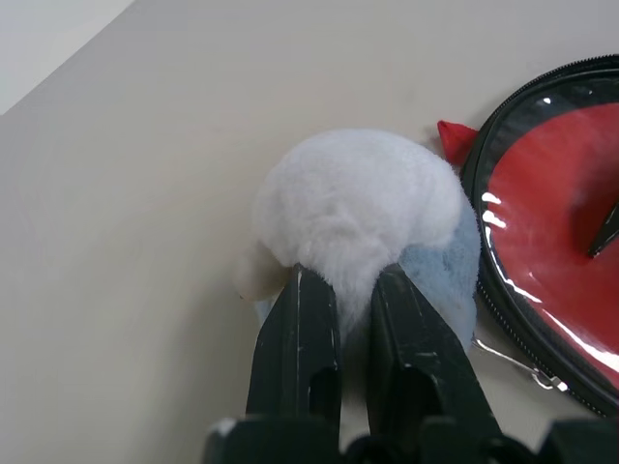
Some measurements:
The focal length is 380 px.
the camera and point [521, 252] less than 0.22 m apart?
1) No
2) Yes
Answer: 2
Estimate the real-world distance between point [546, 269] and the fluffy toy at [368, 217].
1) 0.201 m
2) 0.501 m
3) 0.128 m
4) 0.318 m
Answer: 3
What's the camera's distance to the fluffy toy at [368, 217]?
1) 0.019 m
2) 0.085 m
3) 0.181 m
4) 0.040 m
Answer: 2
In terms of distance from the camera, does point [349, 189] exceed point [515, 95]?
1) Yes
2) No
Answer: 2
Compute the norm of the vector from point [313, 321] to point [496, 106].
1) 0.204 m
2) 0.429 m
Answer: 1
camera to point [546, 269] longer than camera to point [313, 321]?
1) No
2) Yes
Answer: 2
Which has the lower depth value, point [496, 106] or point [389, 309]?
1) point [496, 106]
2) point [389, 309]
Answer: 2
